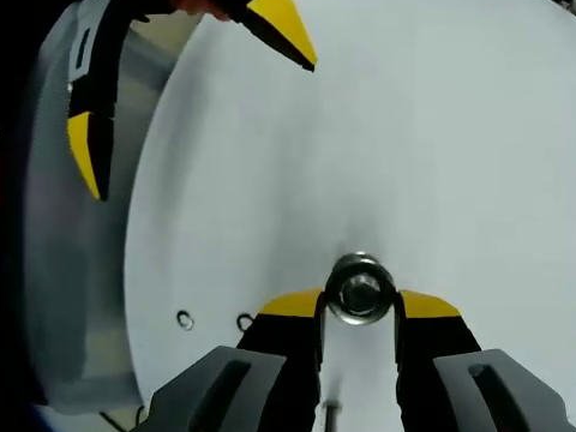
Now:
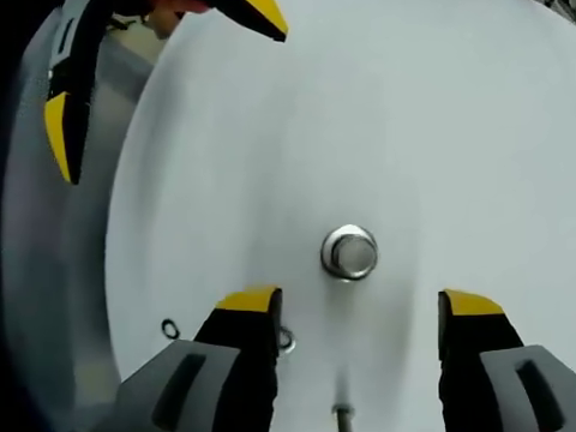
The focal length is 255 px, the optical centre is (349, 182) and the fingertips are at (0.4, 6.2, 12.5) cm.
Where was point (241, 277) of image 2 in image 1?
[261, 278]
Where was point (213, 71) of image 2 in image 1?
[236, 74]
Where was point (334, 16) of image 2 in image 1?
[366, 20]
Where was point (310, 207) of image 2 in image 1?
[329, 216]
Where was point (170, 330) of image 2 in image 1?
[185, 320]
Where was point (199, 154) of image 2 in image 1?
[222, 159]
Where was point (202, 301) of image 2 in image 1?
[222, 299]
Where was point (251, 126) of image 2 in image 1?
[274, 135]
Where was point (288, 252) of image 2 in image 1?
[306, 256]
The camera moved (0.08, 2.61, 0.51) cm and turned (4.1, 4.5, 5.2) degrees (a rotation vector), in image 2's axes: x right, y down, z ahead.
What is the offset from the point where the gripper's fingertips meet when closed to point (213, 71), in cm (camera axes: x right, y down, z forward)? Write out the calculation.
Match in image 1: (236, 74)
Lens distortion: too large to triangulate
Depth by eye: about 20.0 cm
Right of the camera: about -12.9 cm
Down from the camera: about -10.5 cm
Offset = (right, down, depth) - fingertips = (-12.9, -10.5, 20.0) - (0.4, 6.2, 12.5) = (-13.3, -16.7, 7.5) cm
Is that point where the fingertips would close? no
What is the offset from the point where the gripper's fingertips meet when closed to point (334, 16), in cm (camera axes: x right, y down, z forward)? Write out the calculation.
Match in image 1: (366, 20)
Lens distortion: too large to triangulate
Depth by eye: about 22.7 cm
Right of the camera: about -1.6 cm
Down from the camera: about -17.4 cm
Offset = (right, down, depth) - fingertips = (-1.6, -17.4, 22.7) - (0.4, 6.2, 12.5) = (-2.0, -23.6, 10.2) cm
Is that point where the fingertips would close? no
